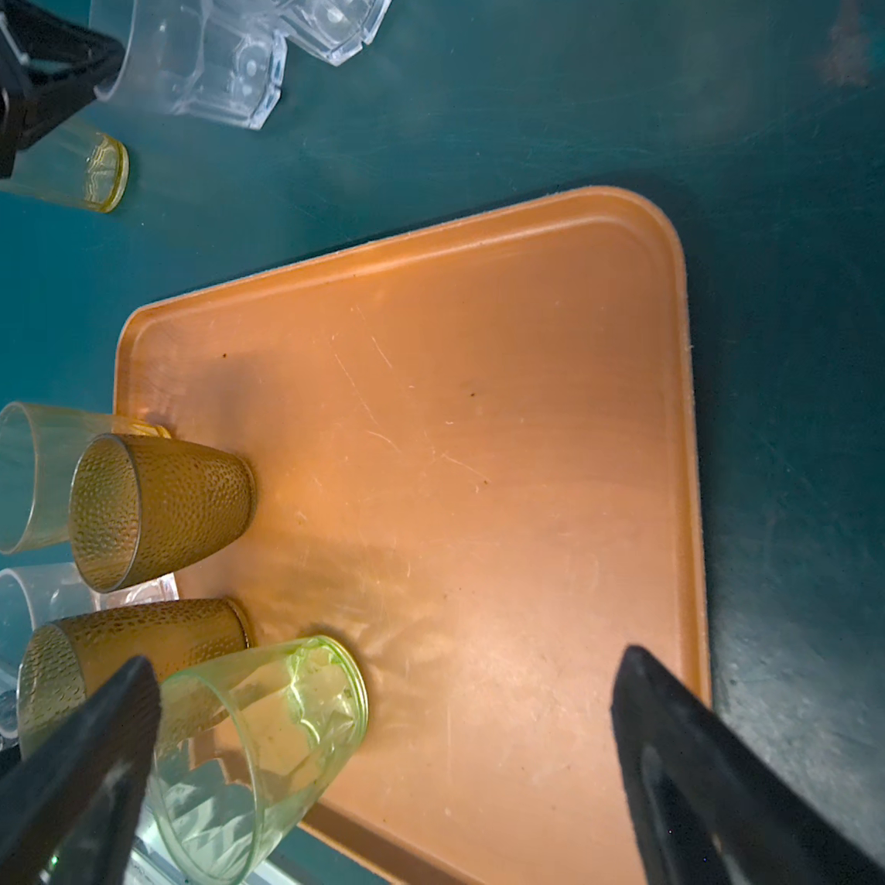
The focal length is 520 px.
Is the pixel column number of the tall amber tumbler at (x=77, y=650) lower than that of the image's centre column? yes
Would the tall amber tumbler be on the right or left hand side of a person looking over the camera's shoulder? left
